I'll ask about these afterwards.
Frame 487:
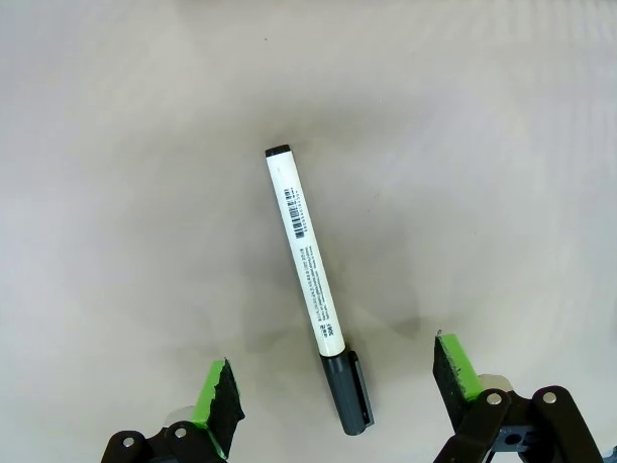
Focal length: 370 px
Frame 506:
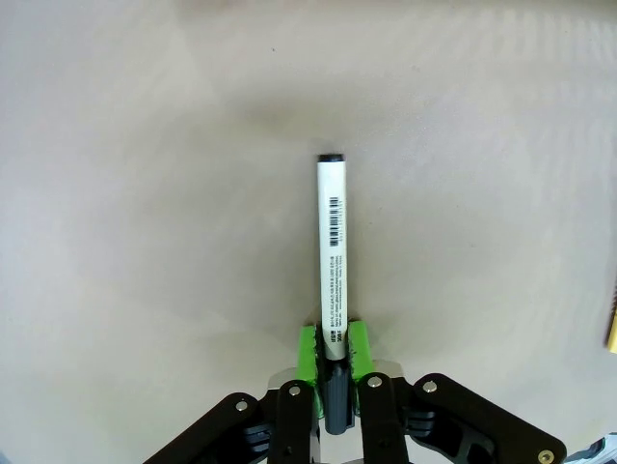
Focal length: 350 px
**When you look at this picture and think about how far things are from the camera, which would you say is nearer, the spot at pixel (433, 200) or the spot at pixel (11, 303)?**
The spot at pixel (433, 200)

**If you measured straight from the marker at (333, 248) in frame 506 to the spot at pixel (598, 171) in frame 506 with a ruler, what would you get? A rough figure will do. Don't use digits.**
Six inches

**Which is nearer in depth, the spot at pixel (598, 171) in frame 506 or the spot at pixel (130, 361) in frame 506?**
The spot at pixel (598, 171) in frame 506

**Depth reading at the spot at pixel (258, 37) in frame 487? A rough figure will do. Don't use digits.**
Five inches

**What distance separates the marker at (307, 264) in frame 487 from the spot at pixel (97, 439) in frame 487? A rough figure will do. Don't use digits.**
Seven inches

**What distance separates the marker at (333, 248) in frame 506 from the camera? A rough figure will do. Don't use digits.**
Five inches

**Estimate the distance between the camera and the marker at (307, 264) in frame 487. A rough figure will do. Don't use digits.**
Six inches

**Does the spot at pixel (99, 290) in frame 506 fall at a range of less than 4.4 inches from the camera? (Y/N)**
N

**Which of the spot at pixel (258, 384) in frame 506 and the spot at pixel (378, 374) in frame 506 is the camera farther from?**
The spot at pixel (258, 384) in frame 506

